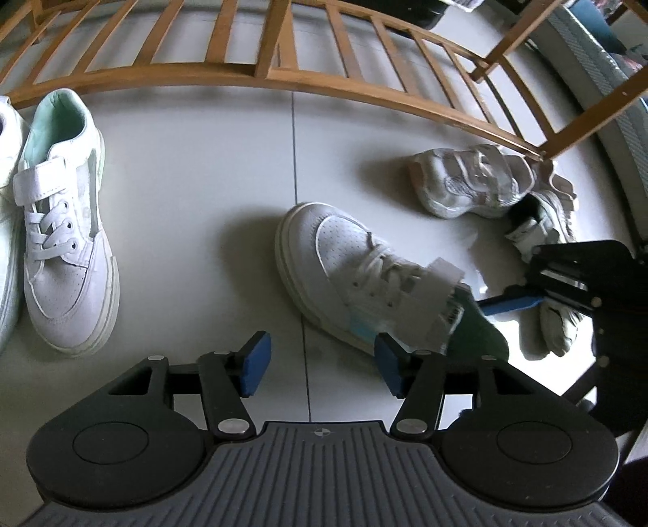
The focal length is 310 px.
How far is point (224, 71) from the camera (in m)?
0.203
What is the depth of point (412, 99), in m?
0.272
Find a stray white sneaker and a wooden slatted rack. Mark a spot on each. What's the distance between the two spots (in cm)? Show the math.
Stray white sneaker: pixel (343, 277), depth ≈ 19.0 cm
Wooden slatted rack: pixel (214, 70), depth ≈ 20.1 cm
Offset across the image ≈ 20.0 cm
Depth offset = 20.1 - 19.0 = 1.1 cm
Distance = sqrt(offset across the image^2 + depth offset^2) = sqrt(20.0^2 + 1.1^2) = 20.0 cm
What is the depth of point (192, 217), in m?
0.216
